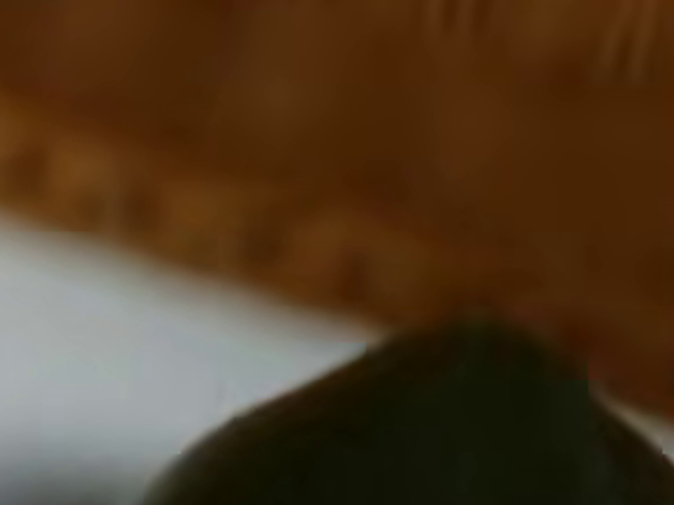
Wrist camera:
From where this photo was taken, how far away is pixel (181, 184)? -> 17.5 cm.
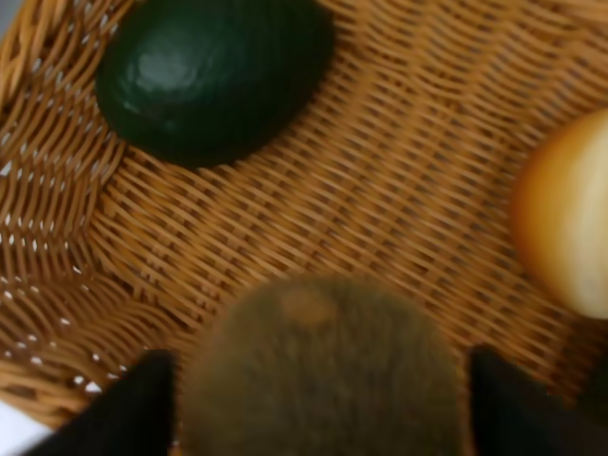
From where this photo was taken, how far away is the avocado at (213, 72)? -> 17.8 cm.
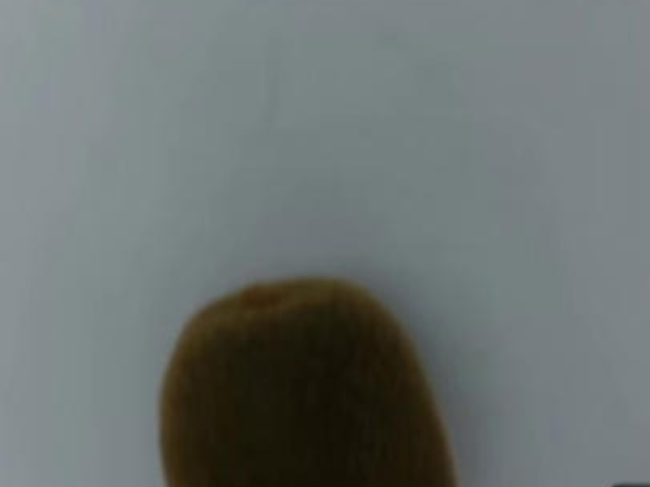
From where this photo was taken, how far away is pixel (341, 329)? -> 19.6 cm.
